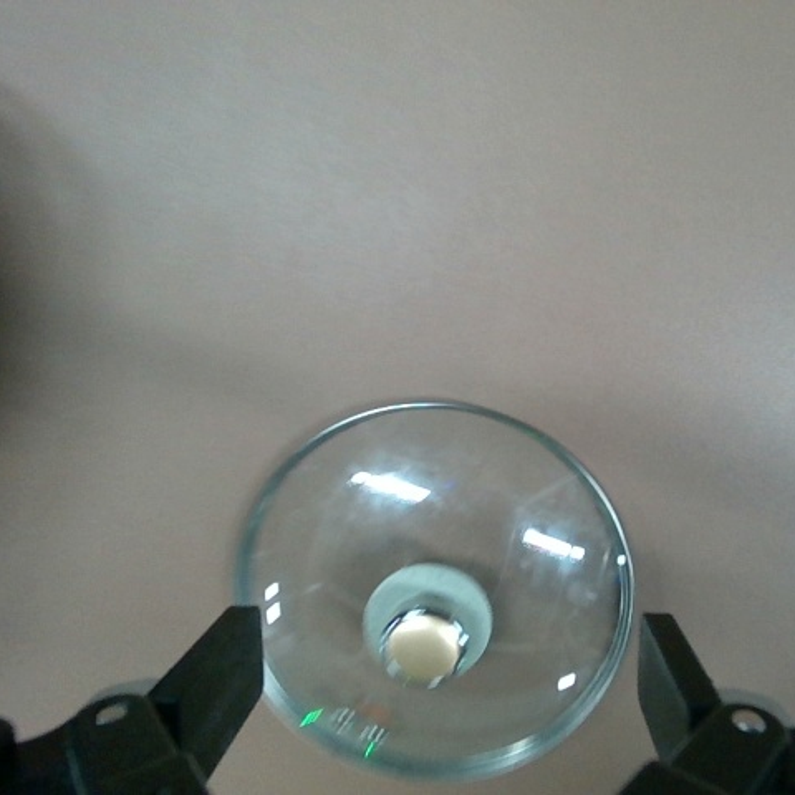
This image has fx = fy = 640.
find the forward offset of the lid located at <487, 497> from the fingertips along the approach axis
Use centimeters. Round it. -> 22
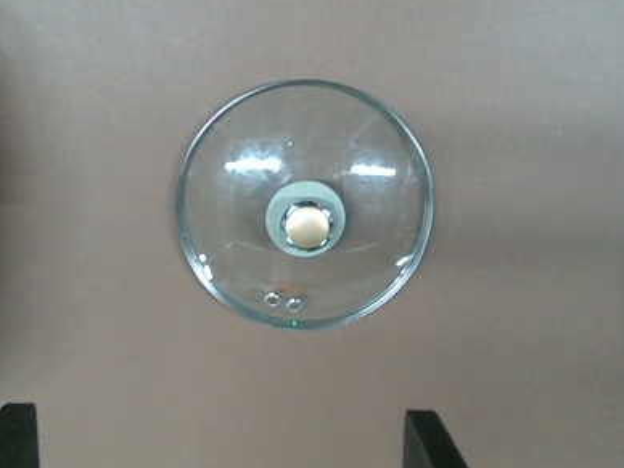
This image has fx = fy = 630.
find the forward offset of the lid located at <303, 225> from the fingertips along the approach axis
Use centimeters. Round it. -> 37
